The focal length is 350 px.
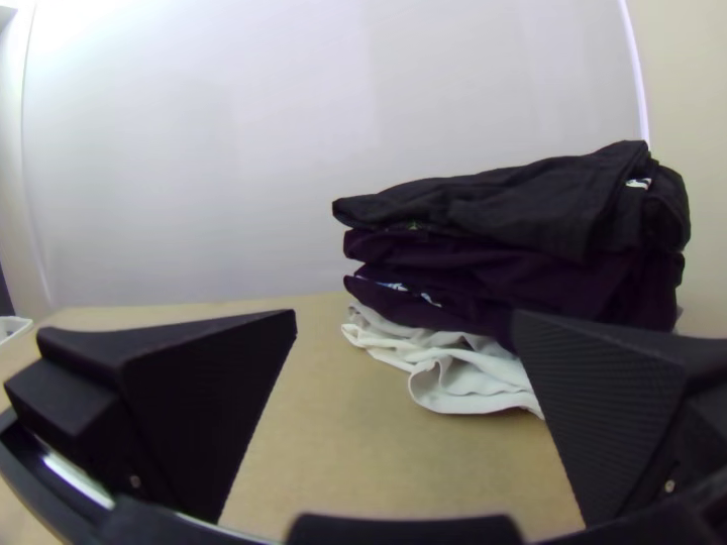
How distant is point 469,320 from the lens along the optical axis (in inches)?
10.97

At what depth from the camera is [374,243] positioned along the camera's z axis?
0.34 meters

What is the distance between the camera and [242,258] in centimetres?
73.0

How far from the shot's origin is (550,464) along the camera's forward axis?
18.7 cm

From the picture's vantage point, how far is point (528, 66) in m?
0.53

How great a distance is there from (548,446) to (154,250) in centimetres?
87.0

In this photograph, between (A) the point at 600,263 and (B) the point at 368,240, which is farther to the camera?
(B) the point at 368,240

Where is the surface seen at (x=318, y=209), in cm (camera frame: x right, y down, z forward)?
(-9.0, -12.3, 67.6)

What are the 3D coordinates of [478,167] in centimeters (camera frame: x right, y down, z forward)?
(21.7, -20.0, 61.5)

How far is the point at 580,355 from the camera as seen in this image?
0.07 metres

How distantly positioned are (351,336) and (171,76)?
70.0 centimetres

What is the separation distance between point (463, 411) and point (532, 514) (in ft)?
0.34

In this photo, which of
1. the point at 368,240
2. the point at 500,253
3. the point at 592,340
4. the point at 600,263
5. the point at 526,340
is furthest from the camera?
the point at 368,240

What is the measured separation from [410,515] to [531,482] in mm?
81

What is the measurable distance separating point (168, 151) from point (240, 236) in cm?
27.0

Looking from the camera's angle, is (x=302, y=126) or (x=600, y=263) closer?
(x=600, y=263)

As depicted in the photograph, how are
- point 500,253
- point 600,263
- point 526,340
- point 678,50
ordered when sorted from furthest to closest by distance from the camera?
point 678,50, point 500,253, point 600,263, point 526,340

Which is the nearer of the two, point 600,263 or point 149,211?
point 600,263

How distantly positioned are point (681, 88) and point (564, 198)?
2.491 feet

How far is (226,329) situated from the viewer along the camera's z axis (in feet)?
0.24

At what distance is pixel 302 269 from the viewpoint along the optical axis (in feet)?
2.36

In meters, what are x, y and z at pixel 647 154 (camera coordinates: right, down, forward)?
(0.226, -0.089, 0.196)

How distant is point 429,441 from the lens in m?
0.24
